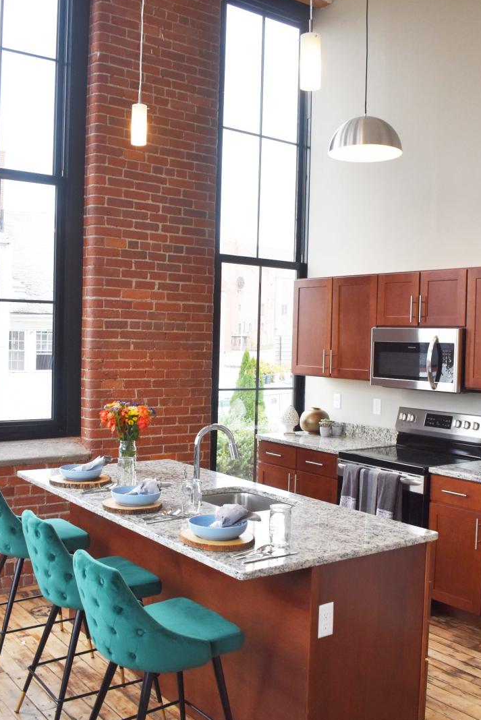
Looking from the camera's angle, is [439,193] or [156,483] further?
[439,193]

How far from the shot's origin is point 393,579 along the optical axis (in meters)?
2.77

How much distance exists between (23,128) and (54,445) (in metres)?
2.11

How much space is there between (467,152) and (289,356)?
2110 millimetres

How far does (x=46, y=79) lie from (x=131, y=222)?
109 centimetres

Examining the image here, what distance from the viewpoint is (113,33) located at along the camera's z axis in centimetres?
502

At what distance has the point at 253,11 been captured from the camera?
590 centimetres

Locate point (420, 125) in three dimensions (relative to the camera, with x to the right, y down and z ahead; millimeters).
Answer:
(1254, -1631, 5212)

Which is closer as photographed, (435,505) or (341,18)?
(435,505)

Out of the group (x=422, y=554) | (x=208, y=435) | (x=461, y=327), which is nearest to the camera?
(x=422, y=554)

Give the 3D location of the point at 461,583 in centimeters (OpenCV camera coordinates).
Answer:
(123, 125, 411)

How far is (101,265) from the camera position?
500cm

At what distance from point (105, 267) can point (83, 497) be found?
213 centimetres

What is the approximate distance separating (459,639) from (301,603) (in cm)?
192

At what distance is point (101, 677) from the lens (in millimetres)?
3409

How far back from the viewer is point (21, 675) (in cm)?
343

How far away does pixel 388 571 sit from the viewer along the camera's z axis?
9.04 ft

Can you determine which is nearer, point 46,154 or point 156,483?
point 156,483

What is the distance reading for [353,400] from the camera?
18.9ft

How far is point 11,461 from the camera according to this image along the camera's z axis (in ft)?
14.7

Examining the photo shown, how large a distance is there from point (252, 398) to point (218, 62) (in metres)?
2.55

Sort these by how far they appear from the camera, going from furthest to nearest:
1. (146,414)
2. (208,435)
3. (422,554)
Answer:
(208,435)
(146,414)
(422,554)

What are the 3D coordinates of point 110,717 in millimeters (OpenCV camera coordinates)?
(-540, 1493, 3065)
